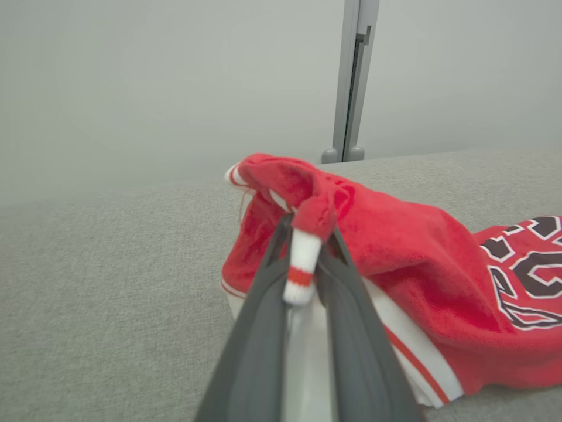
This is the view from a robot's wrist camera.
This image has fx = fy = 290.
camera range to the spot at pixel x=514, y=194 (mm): 311
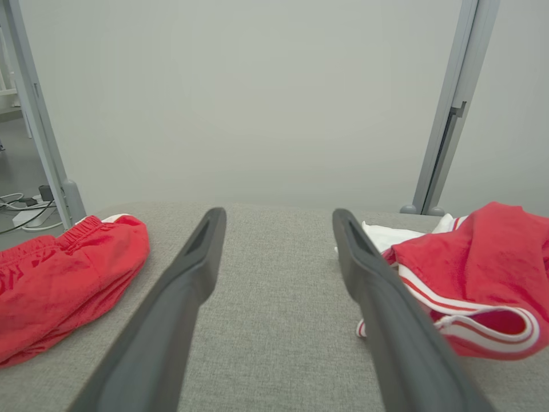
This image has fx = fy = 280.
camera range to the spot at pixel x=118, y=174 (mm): 800
